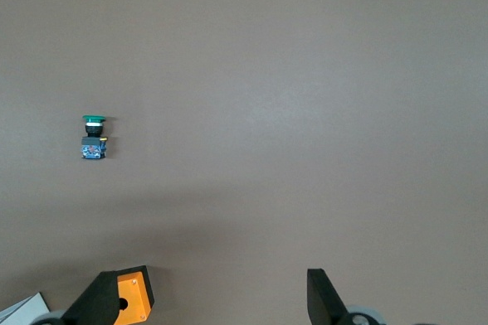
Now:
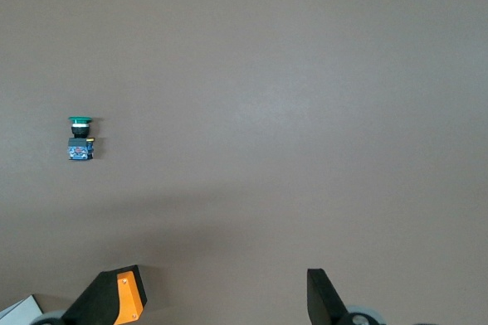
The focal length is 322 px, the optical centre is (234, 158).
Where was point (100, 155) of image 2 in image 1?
[112, 154]
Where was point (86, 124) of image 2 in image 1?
[100, 123]
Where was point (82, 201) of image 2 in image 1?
[93, 199]
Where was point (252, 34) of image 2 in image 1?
[268, 38]
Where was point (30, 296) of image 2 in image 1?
[37, 294]
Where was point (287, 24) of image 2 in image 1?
[303, 30]
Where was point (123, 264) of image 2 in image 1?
[131, 264]
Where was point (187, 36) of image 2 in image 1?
[203, 38]
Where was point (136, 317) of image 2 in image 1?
[144, 318]
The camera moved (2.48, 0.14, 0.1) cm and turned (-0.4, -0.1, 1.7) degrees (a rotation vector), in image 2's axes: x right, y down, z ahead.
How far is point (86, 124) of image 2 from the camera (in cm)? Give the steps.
Match in image 1: (100, 123)
Lens distortion: small
With the camera's turn undone = (100, 123) rotated by (0.4, 0.1, -1.7) degrees = (100, 125)
Disparity in x = 100 - 86 = 14 px
Pixels from centre = 100 - 234 = -134 px
Depth = (focal length * move right - pixels from centre * move ahead) / disparity = (322 * 2.48 - (-134) * 0.1) / 14 = (798.56 - (-13.4)) / 14 = 811.96 / 14 = 58.0 cm
